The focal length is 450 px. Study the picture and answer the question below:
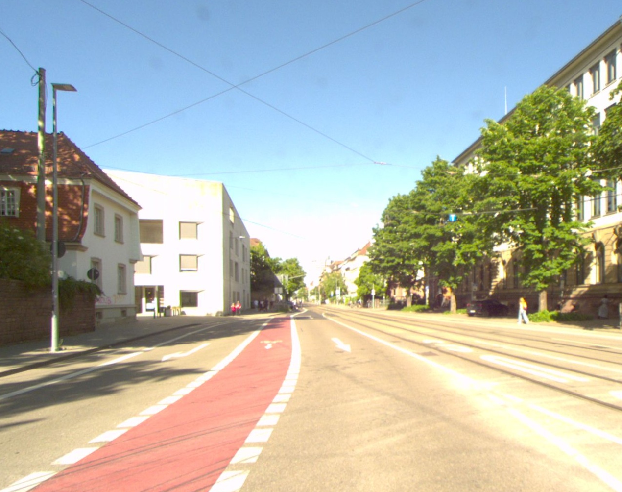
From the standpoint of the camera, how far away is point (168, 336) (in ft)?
76.6

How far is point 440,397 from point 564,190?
2128 cm

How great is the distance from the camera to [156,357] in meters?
14.9

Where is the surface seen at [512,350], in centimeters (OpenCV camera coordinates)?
(630, 321, 1269)

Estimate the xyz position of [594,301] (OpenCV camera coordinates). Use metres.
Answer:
(20.27, 3.77, 28.40)

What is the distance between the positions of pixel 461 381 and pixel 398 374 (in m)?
1.51

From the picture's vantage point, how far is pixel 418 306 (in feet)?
186

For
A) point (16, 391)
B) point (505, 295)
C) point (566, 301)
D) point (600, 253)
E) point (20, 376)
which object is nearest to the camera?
point (16, 391)

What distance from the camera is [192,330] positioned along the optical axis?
27.4m

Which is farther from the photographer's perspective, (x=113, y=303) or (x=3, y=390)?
(x=113, y=303)

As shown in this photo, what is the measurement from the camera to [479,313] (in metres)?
36.5

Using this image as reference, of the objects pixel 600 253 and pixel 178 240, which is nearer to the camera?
pixel 600 253

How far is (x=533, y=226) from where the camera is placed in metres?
25.1

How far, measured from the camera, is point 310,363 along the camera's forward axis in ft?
39.6

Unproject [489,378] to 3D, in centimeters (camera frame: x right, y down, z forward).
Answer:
(370, 271, 844)

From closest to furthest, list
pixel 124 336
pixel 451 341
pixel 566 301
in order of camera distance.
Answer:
pixel 451 341 → pixel 124 336 → pixel 566 301

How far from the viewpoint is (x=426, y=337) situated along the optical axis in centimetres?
1809

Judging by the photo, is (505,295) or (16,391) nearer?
(16,391)

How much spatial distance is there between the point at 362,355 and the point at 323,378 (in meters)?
3.61

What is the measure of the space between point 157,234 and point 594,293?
133ft

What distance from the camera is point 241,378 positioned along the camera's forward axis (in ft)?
33.6

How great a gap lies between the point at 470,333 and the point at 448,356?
7936mm

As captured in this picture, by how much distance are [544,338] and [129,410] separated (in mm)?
15236
